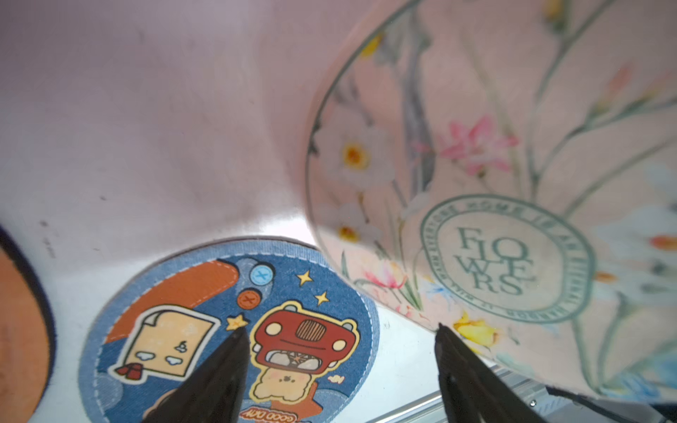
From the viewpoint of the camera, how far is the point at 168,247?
0.399 feet

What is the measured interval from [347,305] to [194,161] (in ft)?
0.407

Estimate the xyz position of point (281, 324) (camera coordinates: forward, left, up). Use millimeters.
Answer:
(155, 37, -71)

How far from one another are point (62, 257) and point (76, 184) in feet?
0.115

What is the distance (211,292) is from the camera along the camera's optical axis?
134 mm

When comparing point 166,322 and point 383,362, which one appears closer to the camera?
point 166,322

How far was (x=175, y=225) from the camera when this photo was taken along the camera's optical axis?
4.68 inches

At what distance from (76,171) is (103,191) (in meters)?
0.011

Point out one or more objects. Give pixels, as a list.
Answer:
- pale flower coaster (505,183)

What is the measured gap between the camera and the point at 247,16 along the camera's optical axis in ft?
0.327

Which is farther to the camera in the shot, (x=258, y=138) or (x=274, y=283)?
(x=274, y=283)

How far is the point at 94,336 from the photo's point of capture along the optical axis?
124 millimetres

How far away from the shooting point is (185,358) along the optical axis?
0.467ft

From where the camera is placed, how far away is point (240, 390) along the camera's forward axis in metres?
0.088

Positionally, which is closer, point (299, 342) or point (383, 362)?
point (299, 342)

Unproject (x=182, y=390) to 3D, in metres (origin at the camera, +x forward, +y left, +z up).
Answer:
(0.065, 0.043, -0.047)

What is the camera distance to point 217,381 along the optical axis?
0.072 meters

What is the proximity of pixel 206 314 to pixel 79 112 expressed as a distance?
0.350ft
